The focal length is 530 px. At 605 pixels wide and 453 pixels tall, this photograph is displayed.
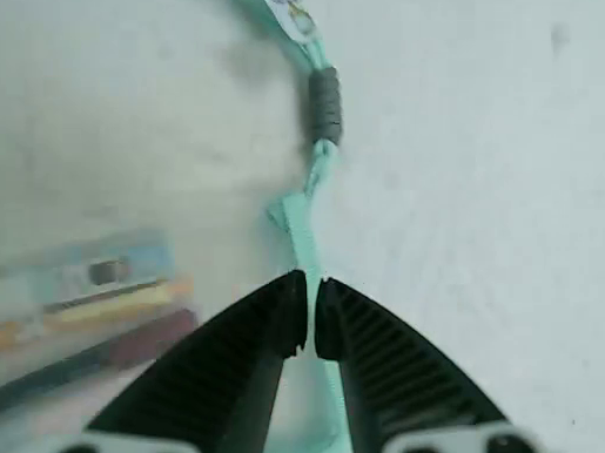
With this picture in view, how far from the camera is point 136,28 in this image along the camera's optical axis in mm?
265

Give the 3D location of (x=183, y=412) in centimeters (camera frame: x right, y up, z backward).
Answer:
(-1.9, -3.0, -8.9)

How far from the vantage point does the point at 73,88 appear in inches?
10.25

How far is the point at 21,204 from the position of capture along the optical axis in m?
0.255

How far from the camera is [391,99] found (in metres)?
0.273

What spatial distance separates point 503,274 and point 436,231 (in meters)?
0.041

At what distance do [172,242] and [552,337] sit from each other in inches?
7.72

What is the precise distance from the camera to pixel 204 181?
26.2cm

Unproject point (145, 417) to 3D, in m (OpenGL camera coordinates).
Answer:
(-0.025, -0.030, -0.088)

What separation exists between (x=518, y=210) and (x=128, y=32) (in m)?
0.217

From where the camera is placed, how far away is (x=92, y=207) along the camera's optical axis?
0.256 m

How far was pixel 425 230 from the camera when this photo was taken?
0.268 m

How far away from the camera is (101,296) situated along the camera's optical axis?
25.1 centimetres

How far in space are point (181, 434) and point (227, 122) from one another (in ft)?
0.659

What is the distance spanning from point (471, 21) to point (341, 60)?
7.7 cm

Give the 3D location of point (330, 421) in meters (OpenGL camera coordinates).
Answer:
(0.013, -0.092, -0.253)

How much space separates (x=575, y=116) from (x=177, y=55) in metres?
0.213

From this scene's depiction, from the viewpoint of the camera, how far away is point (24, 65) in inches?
10.19
